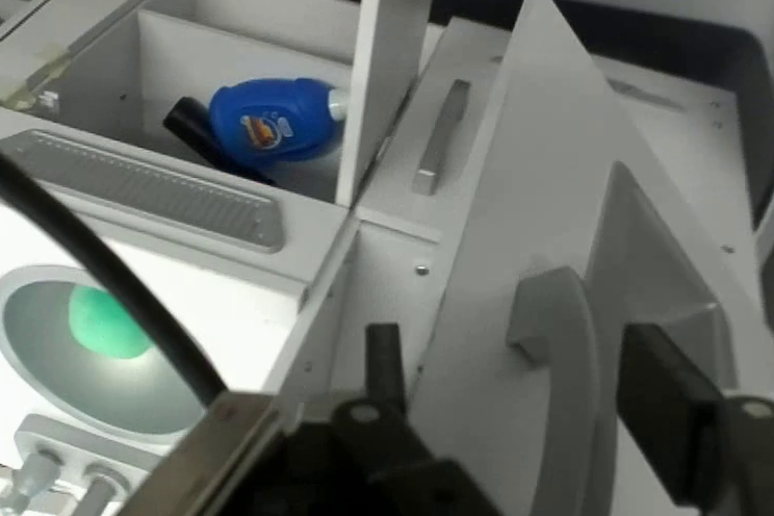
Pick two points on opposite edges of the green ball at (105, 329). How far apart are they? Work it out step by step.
Physical size ≈ 5.5 cm
Edges: (71, 295), (133, 357)
Size in pixels = √((133 − 71)² + (357 − 295)²) = 88 px
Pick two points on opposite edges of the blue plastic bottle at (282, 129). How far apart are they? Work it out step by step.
Physical size ≈ 6.3 cm
Edges: (271, 79), (289, 160)
Size in pixels = √((289 − 271)² + (160 − 79)²) = 83 px
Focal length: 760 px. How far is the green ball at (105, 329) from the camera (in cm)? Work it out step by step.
Depth = focal length × physical size ÷ size in pixels = 760 × 5.5 ÷ 88 = 47.5 cm
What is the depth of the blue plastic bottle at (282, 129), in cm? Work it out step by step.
Depth = focal length × physical size ÷ size in pixels = 760 × 6.3 ÷ 83 = 57.7 cm
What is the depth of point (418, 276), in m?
0.48
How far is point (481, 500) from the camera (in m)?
0.10
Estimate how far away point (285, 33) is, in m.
0.68
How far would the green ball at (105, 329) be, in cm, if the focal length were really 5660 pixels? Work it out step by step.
Depth = focal length × physical size ÷ size in pixels = 5660 × 5.5 ÷ 88 = 353.8 cm
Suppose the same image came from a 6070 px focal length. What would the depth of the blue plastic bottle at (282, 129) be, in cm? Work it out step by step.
Depth = focal length × physical size ÷ size in pixels = 6070 × 6.3 ÷ 83 = 460.7 cm
